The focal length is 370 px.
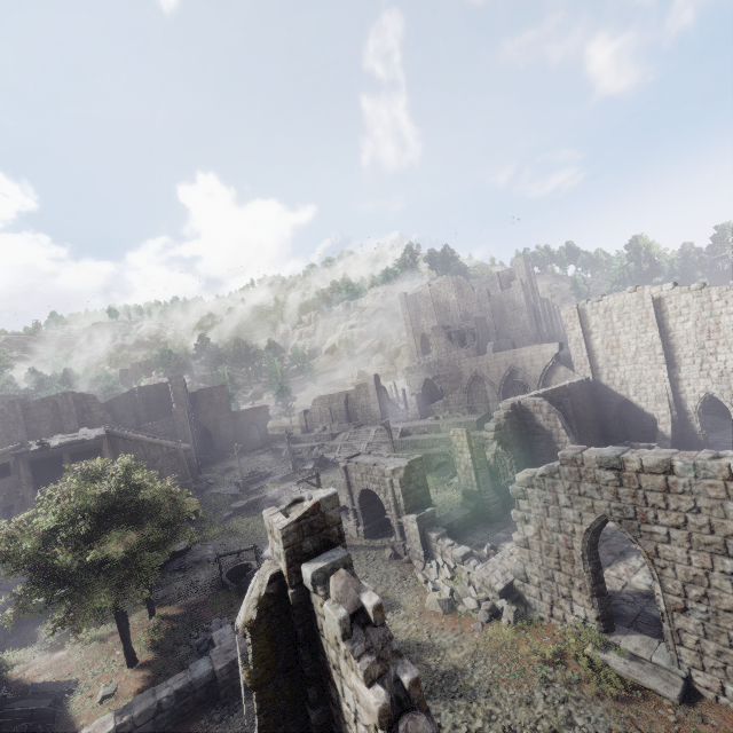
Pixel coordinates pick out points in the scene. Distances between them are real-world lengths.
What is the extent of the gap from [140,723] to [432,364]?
52539 millimetres

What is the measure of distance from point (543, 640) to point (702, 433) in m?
21.1

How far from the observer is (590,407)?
2930 cm

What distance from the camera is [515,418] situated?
24281 millimetres

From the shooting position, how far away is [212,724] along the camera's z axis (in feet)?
38.0

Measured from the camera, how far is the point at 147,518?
14828 mm

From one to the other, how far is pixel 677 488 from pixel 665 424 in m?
20.4

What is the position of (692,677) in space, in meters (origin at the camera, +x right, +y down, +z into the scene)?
(8.74, 8.35, 9.84)

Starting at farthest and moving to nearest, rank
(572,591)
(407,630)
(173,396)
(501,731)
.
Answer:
(173,396) → (407,630) → (572,591) → (501,731)

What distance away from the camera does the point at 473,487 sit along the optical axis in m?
21.5

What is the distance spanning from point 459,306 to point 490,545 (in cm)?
4648

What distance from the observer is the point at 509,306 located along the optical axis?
180 ft

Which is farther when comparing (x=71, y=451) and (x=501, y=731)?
(x=71, y=451)

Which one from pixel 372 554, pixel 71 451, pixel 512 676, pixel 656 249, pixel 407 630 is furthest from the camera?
pixel 656 249

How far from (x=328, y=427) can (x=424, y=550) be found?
107 ft

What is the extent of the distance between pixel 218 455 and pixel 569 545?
50499 mm

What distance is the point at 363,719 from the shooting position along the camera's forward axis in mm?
5500

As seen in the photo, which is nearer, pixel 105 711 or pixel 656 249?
pixel 105 711

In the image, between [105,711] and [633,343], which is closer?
[105,711]

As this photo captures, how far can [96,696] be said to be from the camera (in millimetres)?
13680

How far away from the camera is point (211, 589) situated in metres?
20.5

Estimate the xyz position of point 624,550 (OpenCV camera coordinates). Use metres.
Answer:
(11.19, 7.96, 15.88)

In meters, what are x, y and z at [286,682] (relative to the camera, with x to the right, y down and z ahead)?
(-1.48, 5.87, 6.82)
